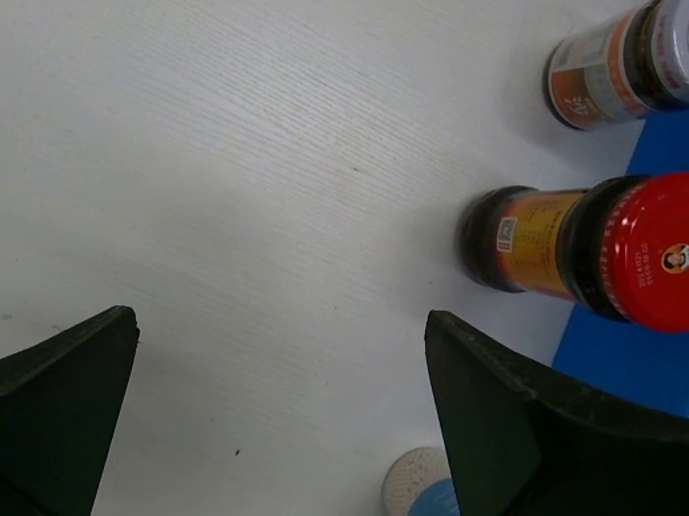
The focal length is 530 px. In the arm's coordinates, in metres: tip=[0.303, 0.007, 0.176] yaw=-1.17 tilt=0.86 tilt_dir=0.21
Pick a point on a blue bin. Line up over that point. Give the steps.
Blue bin: at (677, 374)
Where the gripper would land: (229, 276)
Error right in the image ~ 0.215 m
Error up in the image ~ -0.044 m
Image right, in the arm's axes = (cos(yaw), sin(yaw)) = (cos(-1.17), sin(-1.17)) = (0.390, -0.921)
Image up, in the arm's axes = (-sin(yaw), cos(yaw)) = (0.921, 0.390)
Move = error right * image right + error up * image up = 0.215 * (0.390, -0.921) + (-0.044) * (0.921, 0.390) = (0.043, -0.215) m
New position = tip + move = (0.303, 0.007) + (0.043, -0.215) = (0.346, -0.208) m
Distance to move = sqrt(0.043**2 + (-0.215)**2) = 0.219 m
Lined up before moving (within 0.02 m)? 0.219 >= 0.02, so no
